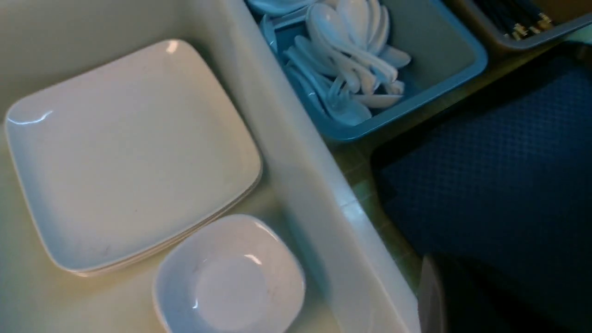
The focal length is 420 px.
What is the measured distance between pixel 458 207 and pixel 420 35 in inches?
9.21

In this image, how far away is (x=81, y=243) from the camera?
41.6 cm

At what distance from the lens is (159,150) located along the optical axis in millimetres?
476

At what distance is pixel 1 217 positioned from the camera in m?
0.46

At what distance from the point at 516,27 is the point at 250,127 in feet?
1.40

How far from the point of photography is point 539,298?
0.45 meters

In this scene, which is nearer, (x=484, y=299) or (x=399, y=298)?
(x=484, y=299)

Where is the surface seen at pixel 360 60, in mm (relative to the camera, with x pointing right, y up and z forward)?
(80, 143, 536)

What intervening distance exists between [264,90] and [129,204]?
188 millimetres

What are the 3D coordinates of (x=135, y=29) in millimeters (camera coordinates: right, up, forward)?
(-187, 164, 485)

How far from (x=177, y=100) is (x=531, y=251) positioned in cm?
44.3

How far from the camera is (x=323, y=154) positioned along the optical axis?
1.198ft

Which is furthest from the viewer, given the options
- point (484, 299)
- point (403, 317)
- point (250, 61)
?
point (250, 61)

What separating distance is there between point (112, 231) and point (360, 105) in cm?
32.2

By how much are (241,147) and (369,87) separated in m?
0.18

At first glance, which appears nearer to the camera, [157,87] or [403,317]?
[403,317]

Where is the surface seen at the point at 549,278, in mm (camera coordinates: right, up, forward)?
(273, -116, 455)

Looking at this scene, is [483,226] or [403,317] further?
[483,226]

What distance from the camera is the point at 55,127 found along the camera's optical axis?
47.2 centimetres

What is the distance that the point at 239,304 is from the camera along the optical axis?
15.58 inches

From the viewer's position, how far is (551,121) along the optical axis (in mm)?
550

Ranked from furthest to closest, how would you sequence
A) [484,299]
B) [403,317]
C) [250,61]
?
[250,61]
[403,317]
[484,299]

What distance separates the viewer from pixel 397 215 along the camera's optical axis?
48.1 cm
